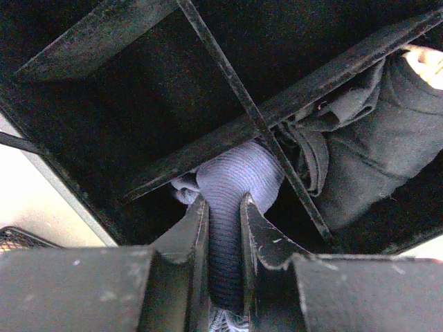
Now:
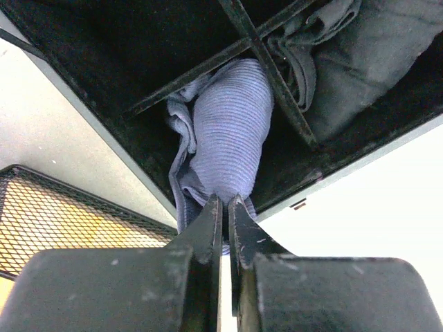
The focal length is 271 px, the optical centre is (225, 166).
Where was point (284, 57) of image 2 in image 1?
[295, 140]
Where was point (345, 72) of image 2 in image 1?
[362, 160]
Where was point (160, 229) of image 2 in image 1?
hidden
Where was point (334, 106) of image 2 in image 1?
[349, 195]
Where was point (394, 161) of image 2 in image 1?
hidden
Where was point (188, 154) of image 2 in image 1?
hidden
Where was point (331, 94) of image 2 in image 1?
[346, 182]
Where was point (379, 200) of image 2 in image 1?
hidden
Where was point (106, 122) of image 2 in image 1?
[98, 213]
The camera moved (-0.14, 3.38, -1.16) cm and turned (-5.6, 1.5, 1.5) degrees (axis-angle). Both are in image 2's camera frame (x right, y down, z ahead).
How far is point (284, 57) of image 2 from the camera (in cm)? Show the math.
In image 1: (295, 140)
Lens distortion: small
Without the rotation = (295, 140) rotated by (5.6, -1.5, -1.5) degrees = (287, 111)
Shift in y = 111 − 57 = 54 px
Pixels from centre = 111 − 166 = -55 px
Depth = (focal length × move down − pixels from centre × move ahead) / shift = (271 × 3.38 − (-55) × (-1.16)) / 54 = (915.98 − 63.8) / 54 = 852.18 / 54 = 15.8 cm
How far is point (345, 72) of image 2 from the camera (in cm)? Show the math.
In image 1: (362, 160)
Lens distortion: small
Without the rotation = (362, 160) rotated by (5.6, -1.5, -1.5) degrees = (354, 130)
Shift in y = 130 − 72 = 58 px
Pixels from centre = 130 − 166 = -36 px
Depth = (focal length × move down − pixels from centre × move ahead) / shift = (271 × 3.38 − (-36) × (-1.16)) / 58 = (915.98 − 41.76) / 58 = 874.22 / 58 = 15.1 cm
